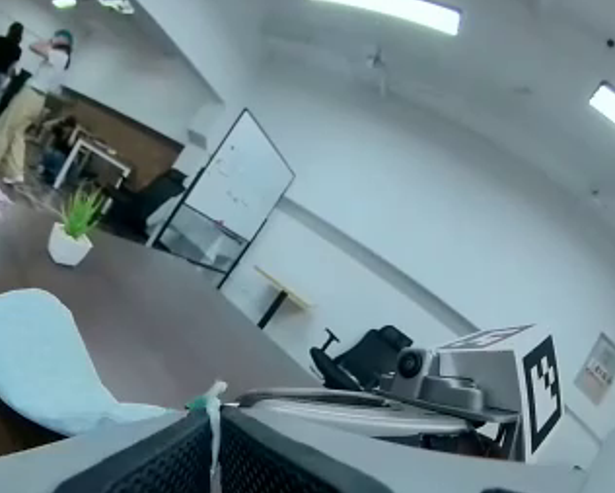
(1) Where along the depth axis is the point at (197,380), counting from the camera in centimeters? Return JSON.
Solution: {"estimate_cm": 35}
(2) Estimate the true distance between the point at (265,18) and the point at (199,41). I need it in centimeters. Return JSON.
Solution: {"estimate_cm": 104}
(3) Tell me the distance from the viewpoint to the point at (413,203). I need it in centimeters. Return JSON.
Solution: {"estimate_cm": 301}
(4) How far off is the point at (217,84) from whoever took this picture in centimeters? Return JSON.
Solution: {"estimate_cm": 314}
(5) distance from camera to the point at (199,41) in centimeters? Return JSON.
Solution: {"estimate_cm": 263}
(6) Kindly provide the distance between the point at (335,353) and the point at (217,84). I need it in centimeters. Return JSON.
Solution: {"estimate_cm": 324}
